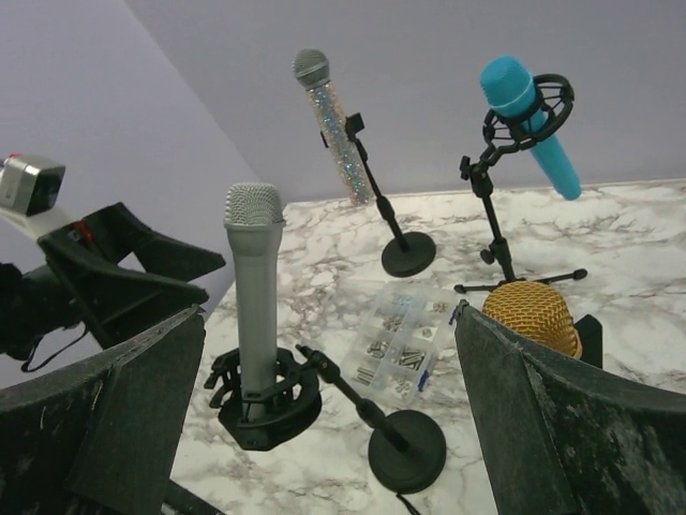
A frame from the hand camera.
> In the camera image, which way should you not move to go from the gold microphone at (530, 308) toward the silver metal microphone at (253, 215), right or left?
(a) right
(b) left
a
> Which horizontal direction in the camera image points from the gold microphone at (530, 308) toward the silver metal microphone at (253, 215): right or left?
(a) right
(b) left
b
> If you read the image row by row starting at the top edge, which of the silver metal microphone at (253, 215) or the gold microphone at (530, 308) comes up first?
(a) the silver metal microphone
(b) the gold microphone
a
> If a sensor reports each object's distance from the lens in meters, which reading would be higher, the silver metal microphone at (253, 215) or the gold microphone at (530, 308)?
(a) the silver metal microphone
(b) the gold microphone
a
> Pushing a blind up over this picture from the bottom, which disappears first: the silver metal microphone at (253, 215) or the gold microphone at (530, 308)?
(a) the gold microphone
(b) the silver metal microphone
a
